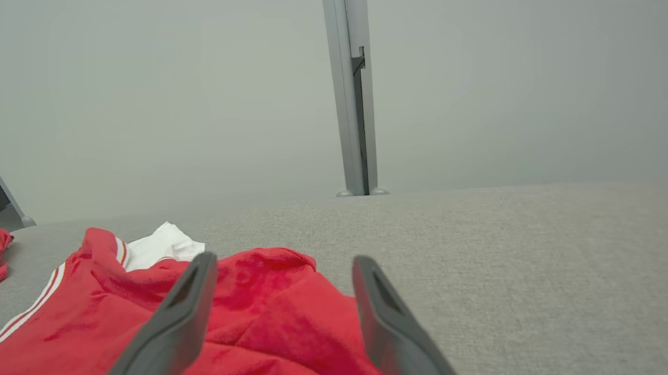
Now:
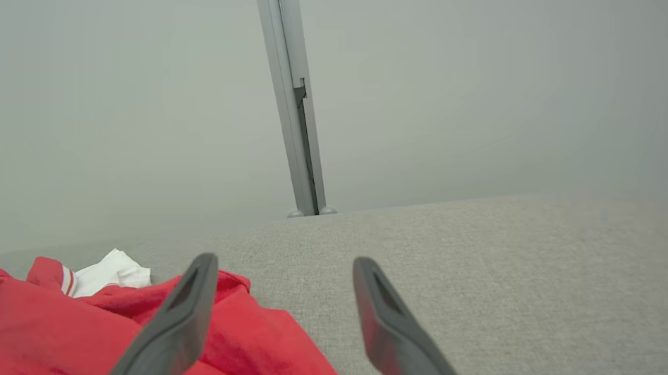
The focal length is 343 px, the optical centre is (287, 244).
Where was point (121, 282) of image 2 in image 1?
[176, 256]
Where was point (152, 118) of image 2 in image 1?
[201, 89]
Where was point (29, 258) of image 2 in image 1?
[81, 228]
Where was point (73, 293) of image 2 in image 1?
[126, 265]
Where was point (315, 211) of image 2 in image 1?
[365, 192]
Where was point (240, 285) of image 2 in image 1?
[306, 264]
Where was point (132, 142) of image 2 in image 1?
[180, 115]
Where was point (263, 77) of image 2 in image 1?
[319, 46]
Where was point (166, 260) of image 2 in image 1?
[218, 236]
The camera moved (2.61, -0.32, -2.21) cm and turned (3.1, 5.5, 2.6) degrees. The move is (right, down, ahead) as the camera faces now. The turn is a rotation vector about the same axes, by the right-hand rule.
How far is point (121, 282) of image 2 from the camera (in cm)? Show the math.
In image 1: (176, 256)
Lens distortion: small
With the camera's turn undone = (176, 256) rotated by (-3.1, -5.5, -2.6) degrees = (139, 281)
Disparity in x = 139 - 121 = 18 px
Pixels from centre = 139 - 287 = -148 px
Depth = (focal length * move right - pixels from centre * move ahead) / disparity = (343 * 2.61 - (-148) * (-2.21)) / 18 = (895.23 - 327.08) / 18 = 568.15 / 18 = 31.6 cm
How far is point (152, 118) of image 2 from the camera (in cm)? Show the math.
In image 1: (201, 89)
Lens distortion: small
With the camera's turn undone = (201, 89) rotated by (-3.1, -5.5, -2.6) degrees = (161, 111)
Disparity in x = 161 - 152 = 9 px, too small to triangulate
Estimated depth: about 67.6 cm
